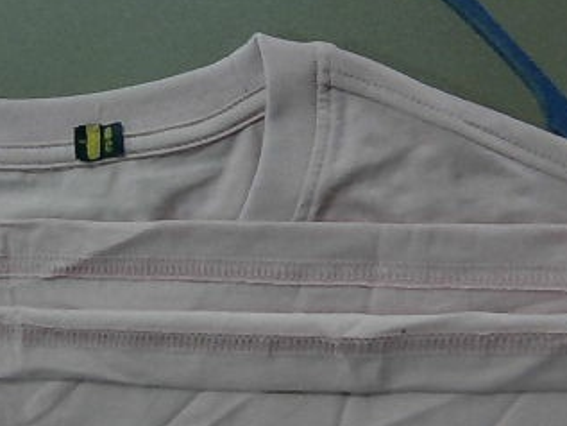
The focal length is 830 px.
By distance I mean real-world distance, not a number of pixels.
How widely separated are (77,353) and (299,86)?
11.8 cm

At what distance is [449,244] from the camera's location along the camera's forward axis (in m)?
0.266

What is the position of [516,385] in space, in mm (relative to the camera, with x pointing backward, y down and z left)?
(-265, 54, -72)

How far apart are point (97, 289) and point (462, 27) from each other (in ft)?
0.485

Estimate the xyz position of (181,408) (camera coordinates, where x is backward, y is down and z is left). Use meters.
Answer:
(-0.277, 0.066, 0.034)

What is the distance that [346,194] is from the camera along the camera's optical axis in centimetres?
27.1

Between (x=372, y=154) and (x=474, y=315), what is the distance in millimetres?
60

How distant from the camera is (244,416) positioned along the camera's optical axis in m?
0.275

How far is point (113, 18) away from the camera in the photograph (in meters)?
0.279

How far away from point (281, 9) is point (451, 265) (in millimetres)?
99

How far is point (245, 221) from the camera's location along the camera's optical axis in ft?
0.900

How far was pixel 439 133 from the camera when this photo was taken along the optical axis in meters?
0.267

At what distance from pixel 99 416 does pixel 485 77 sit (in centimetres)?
17.0

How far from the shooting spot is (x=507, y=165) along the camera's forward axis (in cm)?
26.5

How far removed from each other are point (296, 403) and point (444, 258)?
0.067 meters

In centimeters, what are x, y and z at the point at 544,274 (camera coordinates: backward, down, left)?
(-26.3, 1.9, -8.1)

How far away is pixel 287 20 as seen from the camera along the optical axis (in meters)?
0.272

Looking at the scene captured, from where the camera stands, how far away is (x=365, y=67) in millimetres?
269
